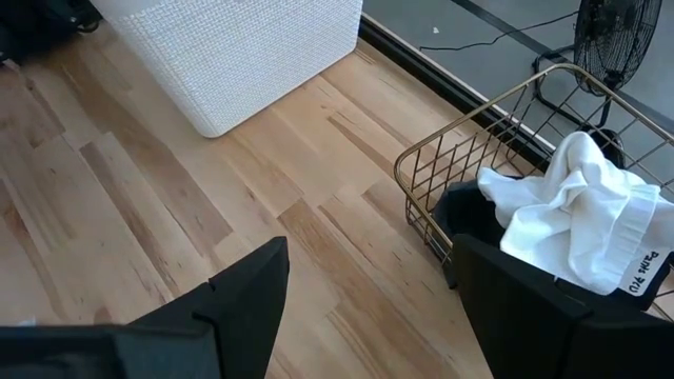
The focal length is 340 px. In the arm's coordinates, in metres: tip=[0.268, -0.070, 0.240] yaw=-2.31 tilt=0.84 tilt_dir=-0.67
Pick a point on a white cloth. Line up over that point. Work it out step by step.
White cloth: pixel (586, 219)
Spot straight below the gripper: (372, 328)
Error right in the picture ≈ 0.167 m
Error up in the picture ≈ 0.067 m
Picture right, in the arm's axes = (cos(yaw), sin(yaw)) = (cos(-2.31), sin(-2.31)) = (-0.674, -0.739)
Picture up, in the arm's axes = (-sin(yaw), cos(yaw)) = (0.739, -0.674)
Move = error right × picture right + error up × picture up = 0.167 × (-0.674, -0.739) + 0.067 × (0.739, -0.674) = (-0.063, -0.169) m
Target = tip + move = (0.268, -0.070) + (-0.063, -0.169) = (0.205, -0.239) m
Length of the move = √((-0.063)² + (-0.169)²) = 0.180 m
Lined up to begin with (within 0.02 m)? 0.180 ≥ 0.02, so no
